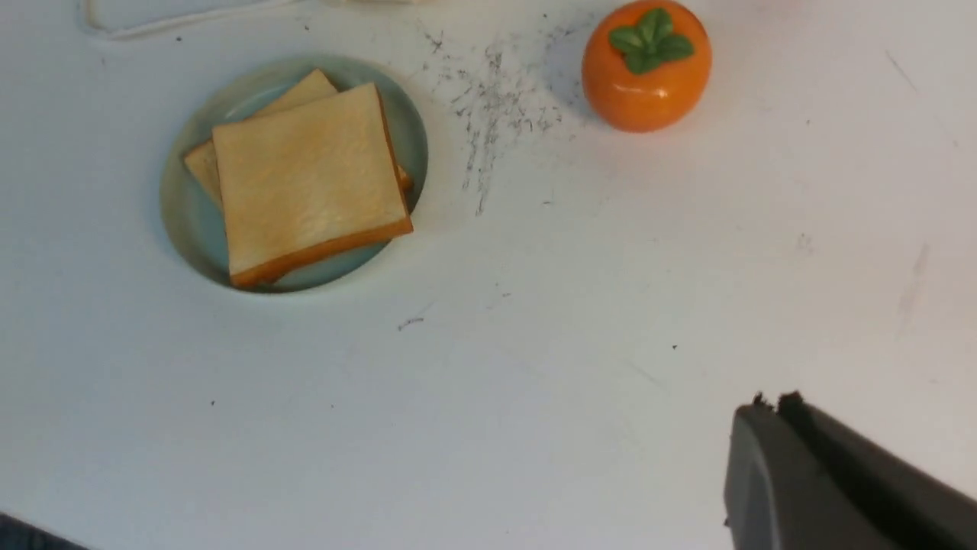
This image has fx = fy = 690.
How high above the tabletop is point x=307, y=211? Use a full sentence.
Point x=307, y=211 is 3 cm above the tabletop.
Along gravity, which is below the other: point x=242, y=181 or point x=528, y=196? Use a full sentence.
Of point x=242, y=181 and point x=528, y=196, point x=528, y=196 is lower.
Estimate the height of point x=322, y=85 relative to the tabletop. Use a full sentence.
Point x=322, y=85 is 2 cm above the tabletop.
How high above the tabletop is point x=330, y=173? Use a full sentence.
Point x=330, y=173 is 3 cm above the tabletop.
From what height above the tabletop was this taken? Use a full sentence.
The camera is 41 cm above the tabletop.
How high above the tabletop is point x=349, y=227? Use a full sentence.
Relative to the tabletop, the height of point x=349, y=227 is 4 cm.
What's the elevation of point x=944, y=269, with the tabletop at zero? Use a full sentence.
Relative to the tabletop, the height of point x=944, y=269 is 0 cm.
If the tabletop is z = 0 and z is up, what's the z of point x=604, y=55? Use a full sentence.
Measured up from the tabletop, point x=604, y=55 is at 6 cm.
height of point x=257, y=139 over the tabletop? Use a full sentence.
Measured up from the tabletop, point x=257, y=139 is at 3 cm.
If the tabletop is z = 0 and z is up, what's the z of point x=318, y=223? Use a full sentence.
Measured up from the tabletop, point x=318, y=223 is at 3 cm.
